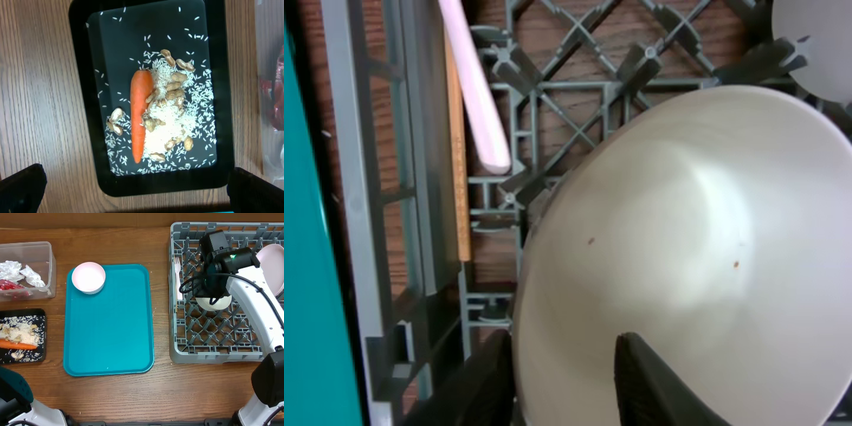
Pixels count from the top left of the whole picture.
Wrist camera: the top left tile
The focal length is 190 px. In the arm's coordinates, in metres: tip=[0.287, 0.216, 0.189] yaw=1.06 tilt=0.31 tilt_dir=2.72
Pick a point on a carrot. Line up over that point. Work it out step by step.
Carrot: pixel (138, 115)
Where the gripper would land: (140, 114)
Gap right in the picture: about -0.002 m
Gap up in the picture: about -0.001 m
Picture right, in the arm's axes = (cos(yaw), sin(yaw)) = (cos(1.06), sin(1.06)) = (0.489, 0.872)
Picture up, in the arm's axes = (-sin(yaw), cos(yaw)) = (-0.872, 0.489)
Move = gap right * picture right + gap up * picture up = -0.002 * (0.489, 0.872) + (-0.001) * (-0.872, 0.489) = (0.000, -0.002) m
Target = tip + move = (0.287, 0.216) + (0.000, -0.002) = (0.287, 0.214) m
Distance to move = sqrt(0.000^2 + (-0.002)^2) = 0.002 m
Lined up before moving (within 0.02 m)? 0.002 < 0.02, so yes
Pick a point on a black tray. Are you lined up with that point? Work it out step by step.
Black tray: pixel (89, 89)
Where the gripper would land: (140, 114)
Gap right in the picture: about -0.075 m
Gap up in the picture: about 0.032 m
Picture right, in the arm's axes = (cos(yaw), sin(yaw)) = (cos(1.06), sin(1.06)) = (0.489, 0.872)
Picture up, in the arm's axes = (-sin(yaw), cos(yaw)) = (-0.872, 0.489)
Move = gap right * picture right + gap up * picture up = -0.075 * (0.489, 0.872) + 0.032 * (-0.872, 0.489) = (-0.065, -0.050) m
Target = tip + move = (0.287, 0.216) + (-0.065, -0.050) = (0.222, 0.166) m
Distance to move = sqrt((-0.065)^2 + (-0.050)^2) = 0.082 m
Lined up (within 0.02 m)? 0.082 >= 0.02, so no
